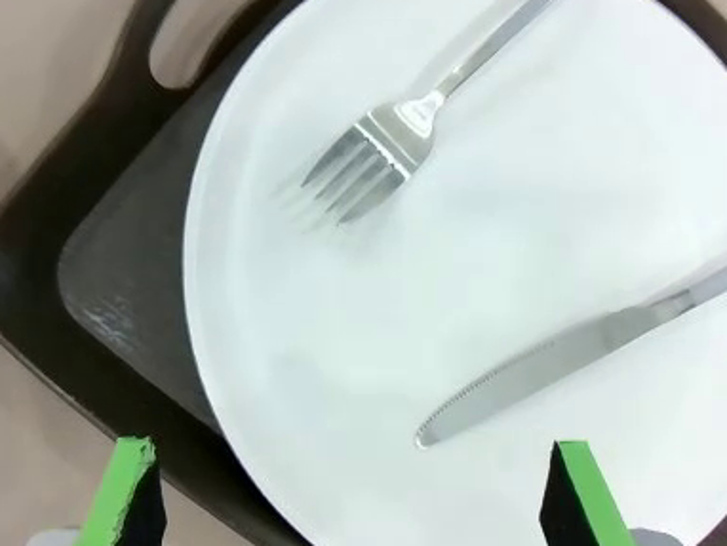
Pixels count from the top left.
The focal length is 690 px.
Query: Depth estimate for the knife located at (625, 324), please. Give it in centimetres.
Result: It's about 25.6 cm away.
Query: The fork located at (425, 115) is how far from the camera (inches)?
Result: Maybe 9.8 in.
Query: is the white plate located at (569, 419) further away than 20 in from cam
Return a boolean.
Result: false
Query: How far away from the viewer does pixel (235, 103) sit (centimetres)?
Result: The camera is 22.9 cm from pixel (235, 103).
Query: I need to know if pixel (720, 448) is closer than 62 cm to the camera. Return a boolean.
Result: true
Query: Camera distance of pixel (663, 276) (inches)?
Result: I'd say 10.4 in.
